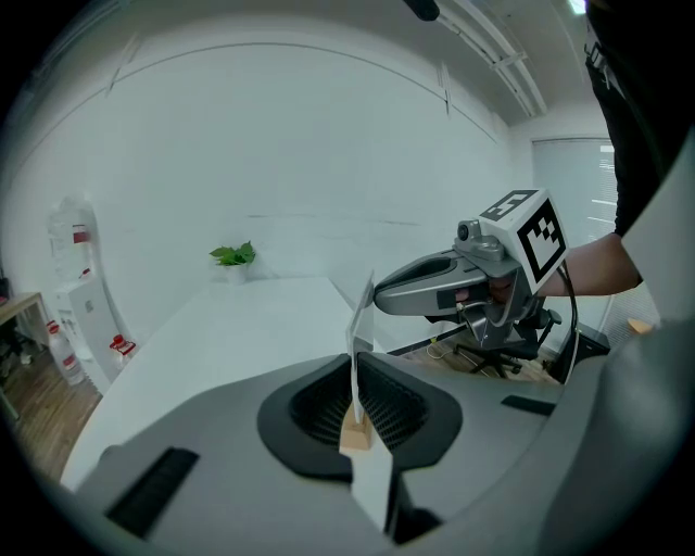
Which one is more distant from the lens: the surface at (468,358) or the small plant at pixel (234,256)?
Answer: the surface at (468,358)
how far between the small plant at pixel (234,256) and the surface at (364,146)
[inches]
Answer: Around 29.4 inches.
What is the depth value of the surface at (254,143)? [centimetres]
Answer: About 51.1 centimetres.
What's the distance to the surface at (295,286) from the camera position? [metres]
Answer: Close to 0.650 metres.
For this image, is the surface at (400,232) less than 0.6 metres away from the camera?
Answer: No.
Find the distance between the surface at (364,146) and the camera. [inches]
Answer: Its depth is about 25.3 inches.
